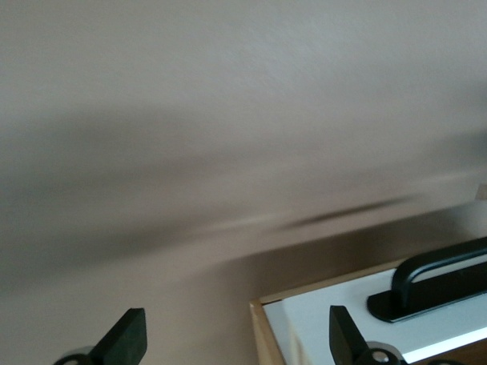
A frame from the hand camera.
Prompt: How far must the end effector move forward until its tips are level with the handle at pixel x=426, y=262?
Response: 2.3 in ahead.

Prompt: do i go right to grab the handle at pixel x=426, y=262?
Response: Yes.

